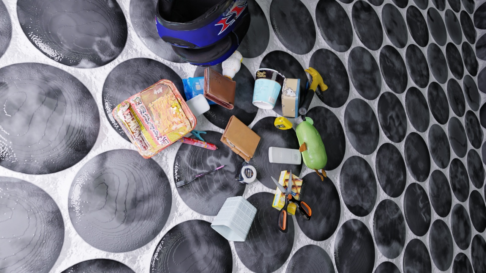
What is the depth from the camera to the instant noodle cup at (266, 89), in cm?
123.9
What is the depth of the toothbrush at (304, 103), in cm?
141.6
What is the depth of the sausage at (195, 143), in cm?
107.3
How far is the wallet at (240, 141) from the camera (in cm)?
117.3
